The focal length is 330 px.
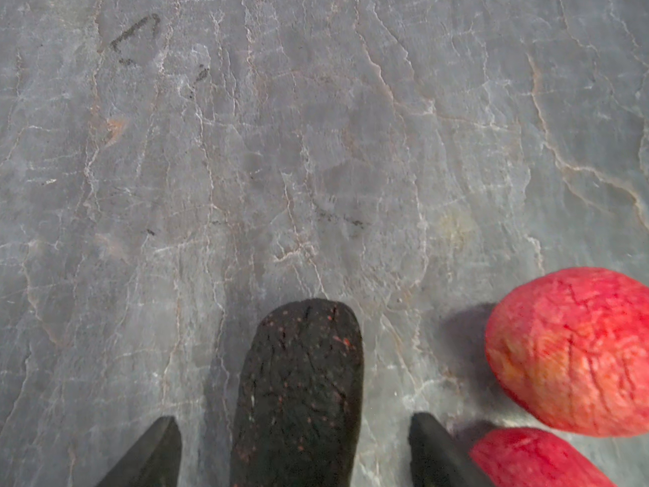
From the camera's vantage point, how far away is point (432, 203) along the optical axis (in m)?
0.191

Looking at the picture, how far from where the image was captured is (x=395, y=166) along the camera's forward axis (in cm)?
19.9

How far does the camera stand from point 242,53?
22.6cm

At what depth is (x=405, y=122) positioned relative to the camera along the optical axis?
0.210m

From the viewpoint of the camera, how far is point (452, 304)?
0.565ft

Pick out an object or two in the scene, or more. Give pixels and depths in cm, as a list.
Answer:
- loose avocado [300, 365]: 11.5 cm

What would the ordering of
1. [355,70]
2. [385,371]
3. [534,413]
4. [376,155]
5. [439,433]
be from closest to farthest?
[439,433] < [534,413] < [385,371] < [376,155] < [355,70]

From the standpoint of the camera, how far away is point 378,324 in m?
0.167

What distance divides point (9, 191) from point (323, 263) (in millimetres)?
193

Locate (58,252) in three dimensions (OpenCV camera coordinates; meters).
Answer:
(-0.148, 0.005, 0.170)

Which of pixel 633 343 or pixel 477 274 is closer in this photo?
pixel 633 343

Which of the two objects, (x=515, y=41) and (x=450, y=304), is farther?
(x=515, y=41)

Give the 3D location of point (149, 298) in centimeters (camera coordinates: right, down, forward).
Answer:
(-9.1, 2.7, 16.5)

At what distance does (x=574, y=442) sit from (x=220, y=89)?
252 mm

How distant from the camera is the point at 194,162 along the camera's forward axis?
0.194 m

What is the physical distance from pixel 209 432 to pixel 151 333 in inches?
2.08

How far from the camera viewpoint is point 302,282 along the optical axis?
172 mm

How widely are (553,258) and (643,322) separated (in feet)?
0.228
